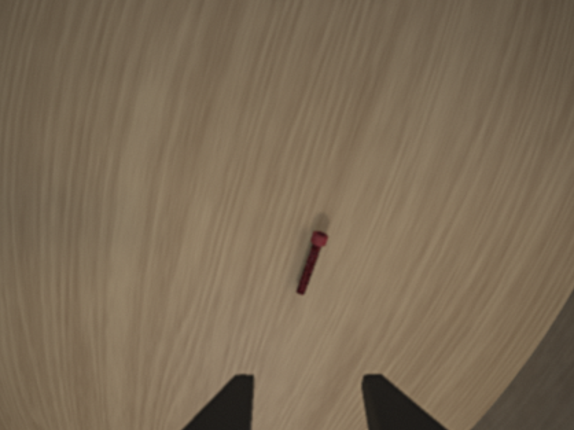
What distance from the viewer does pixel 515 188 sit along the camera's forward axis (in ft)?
0.55

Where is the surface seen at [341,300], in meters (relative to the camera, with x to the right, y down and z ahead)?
(0.028, 0.045, 0.186)

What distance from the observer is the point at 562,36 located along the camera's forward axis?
0.14m

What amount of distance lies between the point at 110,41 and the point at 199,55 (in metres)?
0.04

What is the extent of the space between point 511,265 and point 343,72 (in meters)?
0.15

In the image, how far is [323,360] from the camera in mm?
202

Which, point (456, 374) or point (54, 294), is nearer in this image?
point (54, 294)

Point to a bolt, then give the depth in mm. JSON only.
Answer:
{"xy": [312, 260], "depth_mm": 170}

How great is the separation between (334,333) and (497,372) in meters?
0.14

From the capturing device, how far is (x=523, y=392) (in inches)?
19.42

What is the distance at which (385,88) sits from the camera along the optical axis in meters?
0.15

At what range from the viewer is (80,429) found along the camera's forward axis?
22.6 centimetres

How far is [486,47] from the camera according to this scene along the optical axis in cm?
14.1

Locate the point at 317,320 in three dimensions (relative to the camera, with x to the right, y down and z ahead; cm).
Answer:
(1.7, 5.7, 19.1)

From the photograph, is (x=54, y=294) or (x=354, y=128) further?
(x=54, y=294)

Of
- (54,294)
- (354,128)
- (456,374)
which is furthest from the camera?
(456,374)

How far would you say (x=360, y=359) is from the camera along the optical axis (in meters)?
0.20

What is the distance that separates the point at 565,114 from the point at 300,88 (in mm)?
147
